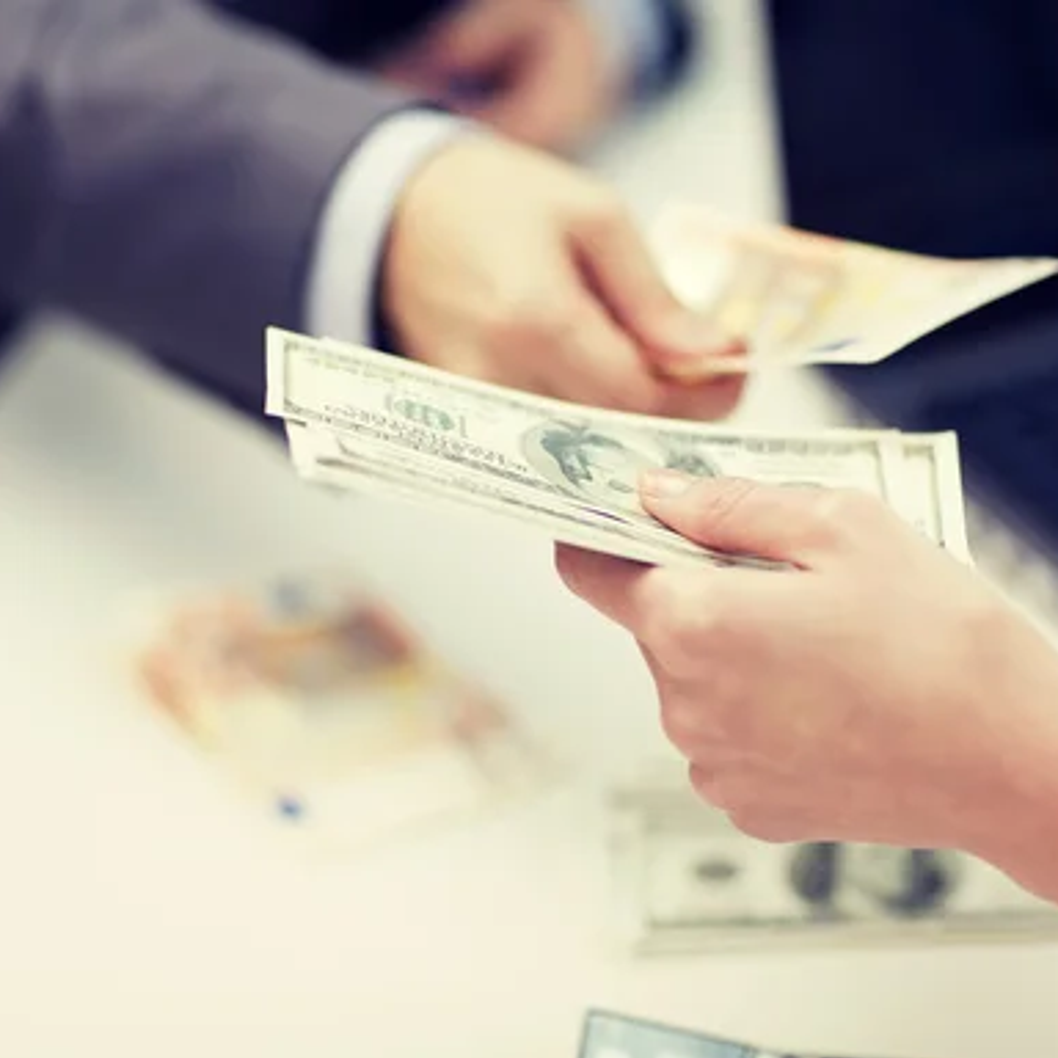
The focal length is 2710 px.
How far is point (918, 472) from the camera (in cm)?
58.5
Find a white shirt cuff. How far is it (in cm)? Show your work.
Position in the image: (367, 221)
Edge pixels: (318, 334), (414, 111)
Size in pixels = √((414 − 318)² + (334 − 111)²) = 243 px
Actual size ≈ 6.5 cm
Depth = focal length × actual size ÷ size in pixels = 2710 × 6.5 ÷ 243 = 72.5 cm
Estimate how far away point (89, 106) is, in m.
0.762
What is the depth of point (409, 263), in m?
0.715
